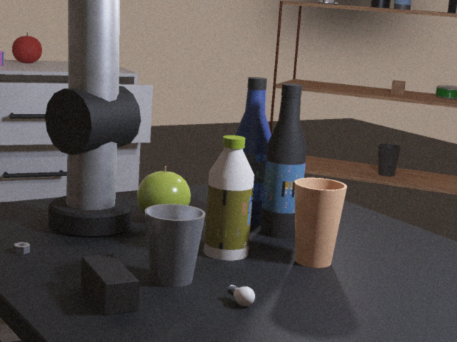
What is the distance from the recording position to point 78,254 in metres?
1.094

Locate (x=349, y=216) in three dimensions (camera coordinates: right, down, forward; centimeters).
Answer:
(20.6, 7.7, 138.0)

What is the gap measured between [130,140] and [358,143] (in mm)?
5046

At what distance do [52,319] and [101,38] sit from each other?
1.414 feet

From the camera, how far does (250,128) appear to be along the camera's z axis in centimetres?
125.9

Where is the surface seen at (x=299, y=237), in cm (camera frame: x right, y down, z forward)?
(9.7, 9.1, 110.6)

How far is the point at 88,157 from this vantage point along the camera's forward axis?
1162 mm

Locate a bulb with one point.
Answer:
(242, 295)

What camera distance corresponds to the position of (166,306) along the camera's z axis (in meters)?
0.937

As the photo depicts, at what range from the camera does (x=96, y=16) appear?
3.687 ft

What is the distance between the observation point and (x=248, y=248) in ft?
3.717

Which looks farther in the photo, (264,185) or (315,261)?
(264,185)

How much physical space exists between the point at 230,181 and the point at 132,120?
19.7 centimetres

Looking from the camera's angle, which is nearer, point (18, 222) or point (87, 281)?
point (87, 281)

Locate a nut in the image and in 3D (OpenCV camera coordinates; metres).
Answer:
[21,248], at (-0.275, 0.103, 1.075)

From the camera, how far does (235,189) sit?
42.89 inches

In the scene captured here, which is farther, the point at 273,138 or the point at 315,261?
the point at 273,138

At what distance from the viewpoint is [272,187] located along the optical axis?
3.987 ft

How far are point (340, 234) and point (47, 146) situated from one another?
1036 millimetres
